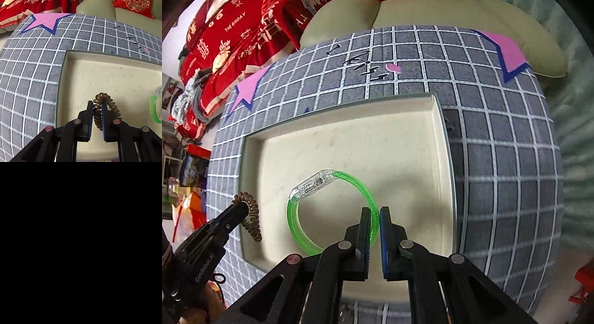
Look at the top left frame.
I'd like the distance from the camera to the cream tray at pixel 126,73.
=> Roughly 20.7 centimetres.
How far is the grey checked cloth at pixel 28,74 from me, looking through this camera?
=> Roughly 20.3 centimetres.
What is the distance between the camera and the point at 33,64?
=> Roughly 21.3 centimetres.
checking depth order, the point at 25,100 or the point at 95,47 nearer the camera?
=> The point at 25,100.
